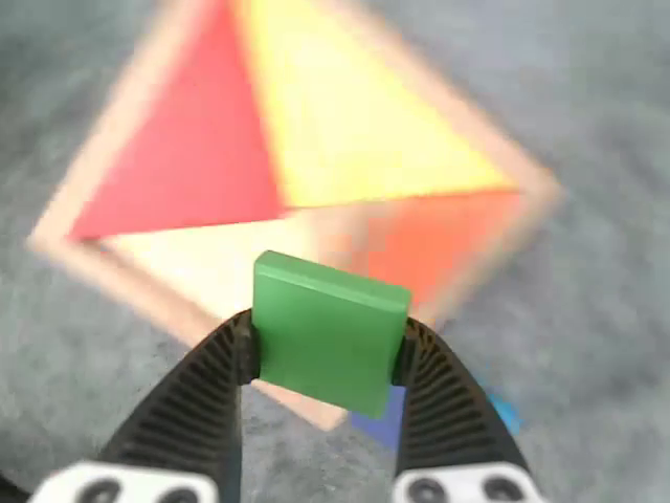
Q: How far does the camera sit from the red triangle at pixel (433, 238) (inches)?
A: It's roughly 6 in from the lens.
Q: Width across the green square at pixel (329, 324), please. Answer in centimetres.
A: Just about 3 cm.
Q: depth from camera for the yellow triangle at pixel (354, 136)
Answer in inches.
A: Roughly 6 in.
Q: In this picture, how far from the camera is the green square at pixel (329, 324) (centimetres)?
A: Looks like 11 cm.
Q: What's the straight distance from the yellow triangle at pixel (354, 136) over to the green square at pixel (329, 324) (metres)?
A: ~0.06 m
